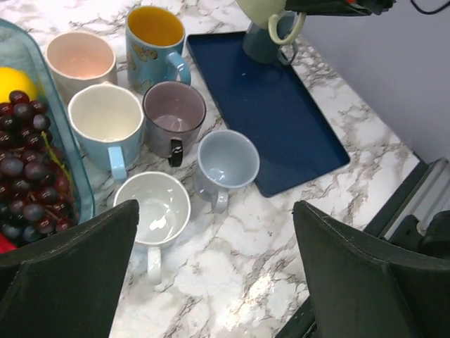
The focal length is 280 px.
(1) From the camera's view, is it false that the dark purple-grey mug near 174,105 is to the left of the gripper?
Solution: no
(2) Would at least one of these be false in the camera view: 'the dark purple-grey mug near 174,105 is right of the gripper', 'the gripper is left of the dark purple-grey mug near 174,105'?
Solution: yes
